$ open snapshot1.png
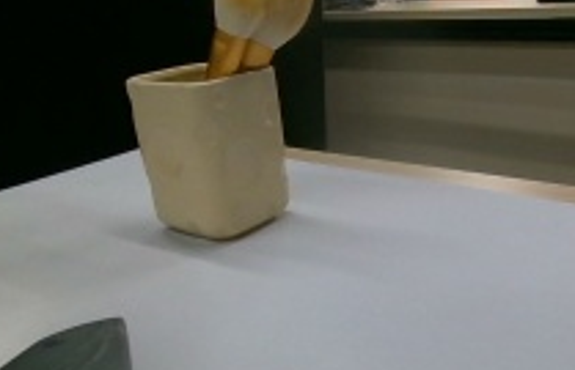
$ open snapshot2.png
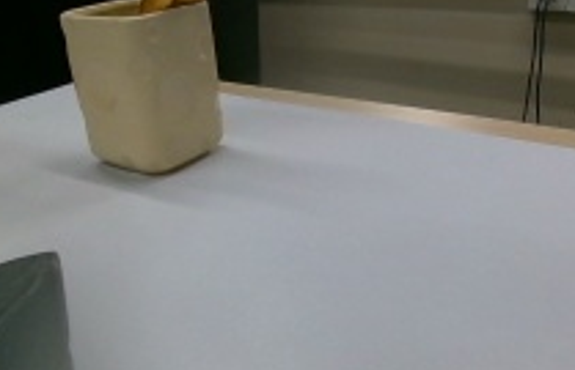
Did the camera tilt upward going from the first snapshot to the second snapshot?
No
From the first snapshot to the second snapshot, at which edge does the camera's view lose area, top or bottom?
Top
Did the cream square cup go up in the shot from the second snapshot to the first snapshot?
No
